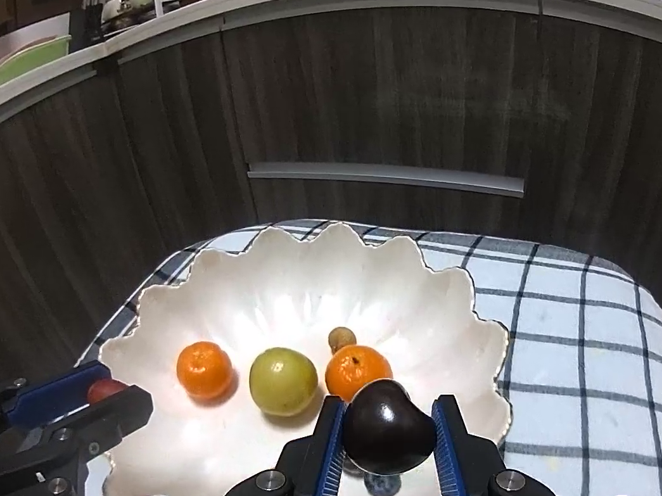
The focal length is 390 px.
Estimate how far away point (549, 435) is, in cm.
24.6
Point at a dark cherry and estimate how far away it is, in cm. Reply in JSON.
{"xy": [384, 435], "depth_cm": 10.2}
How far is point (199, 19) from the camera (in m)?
0.558
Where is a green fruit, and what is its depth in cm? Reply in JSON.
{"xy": [282, 375], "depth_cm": 24.0}
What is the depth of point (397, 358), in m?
0.299
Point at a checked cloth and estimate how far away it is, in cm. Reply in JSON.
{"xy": [603, 381], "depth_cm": 27.3}
